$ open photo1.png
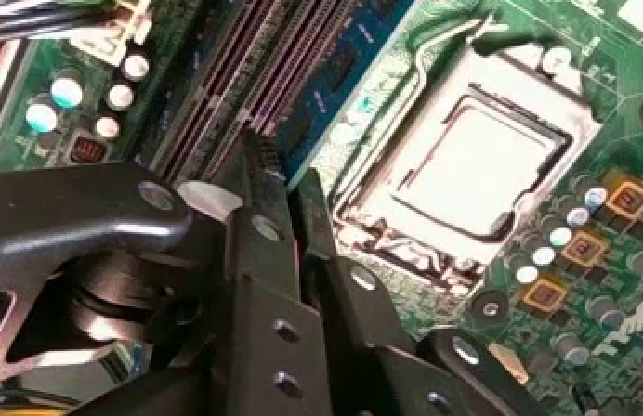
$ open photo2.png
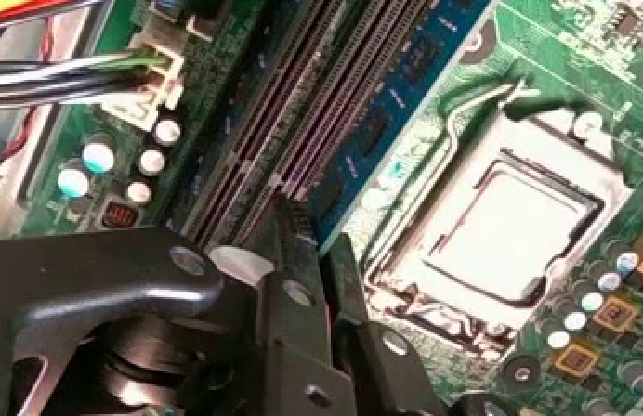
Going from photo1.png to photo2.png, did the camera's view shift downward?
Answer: no
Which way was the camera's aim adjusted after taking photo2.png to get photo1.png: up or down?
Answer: down
